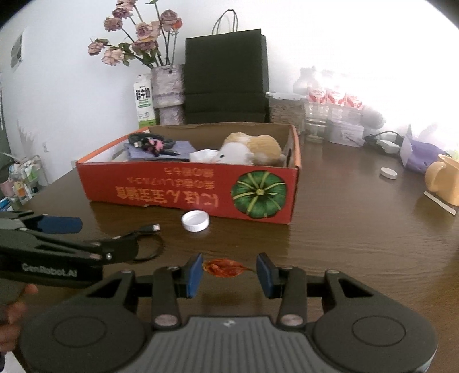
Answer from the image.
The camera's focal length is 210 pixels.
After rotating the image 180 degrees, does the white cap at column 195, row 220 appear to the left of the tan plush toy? No.
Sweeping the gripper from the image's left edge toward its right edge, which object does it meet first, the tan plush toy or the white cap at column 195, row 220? The white cap.
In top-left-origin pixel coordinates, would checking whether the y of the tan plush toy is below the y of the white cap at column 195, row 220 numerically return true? Yes.
